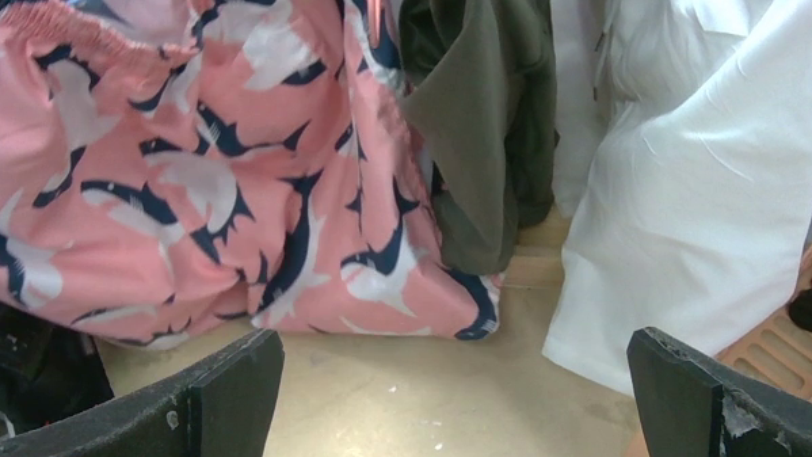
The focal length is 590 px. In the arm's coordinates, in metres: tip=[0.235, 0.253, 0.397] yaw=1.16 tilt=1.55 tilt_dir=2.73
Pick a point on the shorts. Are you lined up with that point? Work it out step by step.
Shorts: pixel (147, 187)
Spot straight below the gripper: below the image
Offset right in the image ≈ -0.238 m
Offset up in the image ≈ 0.240 m
Image right, in the arm's axes = (cos(yaw), sin(yaw)) = (cos(1.16), sin(1.16)) = (0.399, 0.917)
Image up, in the arm's axes = (-sin(yaw), cos(yaw)) = (-0.917, 0.399)
Move = offset right × image right + offset up × image up = -0.238 × (0.399, 0.917) + 0.240 × (-0.917, 0.399) = (-0.315, -0.122) m
Target = tip + move = (0.235, 0.253) + (-0.315, -0.122) = (-0.080, 0.131) m
Distance to move = √((-0.315)² + (-0.122)²) = 0.338 m
Lined up (within 0.02 m)? 0.338 ≥ 0.02, so no
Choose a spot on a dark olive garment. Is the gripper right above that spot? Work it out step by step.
Dark olive garment: pixel (485, 106)
Spot straight below the gripper: below the image
Offset right in the image ≈ 0.014 m
Offset up in the image ≈ 0.199 m
Image right, in the arm's axes = (cos(yaw), sin(yaw)) = (cos(1.16), sin(1.16)) = (0.399, 0.917)
Image up, in the arm's axes = (-sin(yaw), cos(yaw)) = (-0.917, 0.399)
Move = offset right × image right + offset up × image up = 0.014 × (0.399, 0.917) + 0.199 × (-0.917, 0.399) = (-0.177, 0.092) m
Target = tip + move = (0.235, 0.253) + (-0.177, 0.092) = (0.058, 0.345) m
Distance to move = √((-0.177)² + 0.092²) = 0.199 m
Lined up (within 0.02 m)? 0.199 ≥ 0.02, so no
